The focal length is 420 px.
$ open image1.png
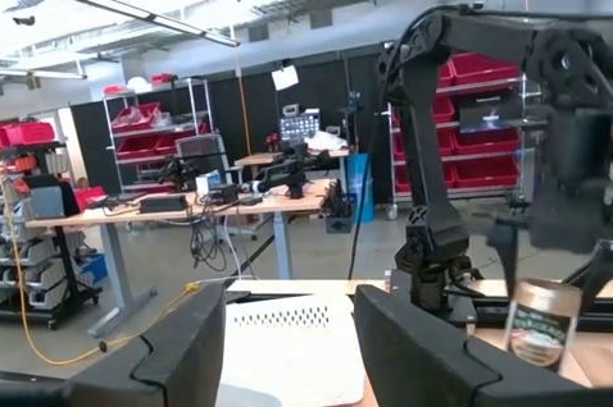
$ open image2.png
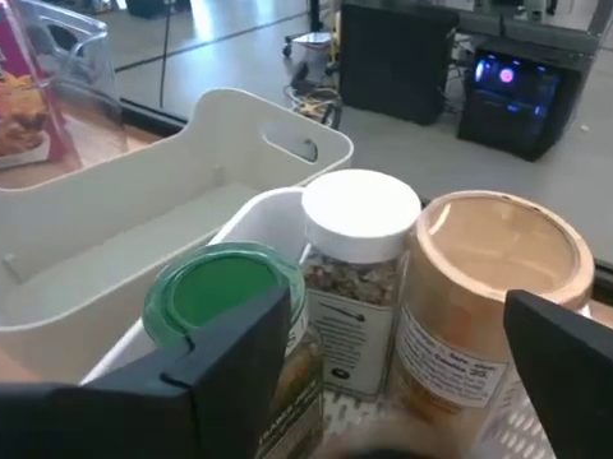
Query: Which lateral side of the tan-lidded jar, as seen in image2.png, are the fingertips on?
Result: left
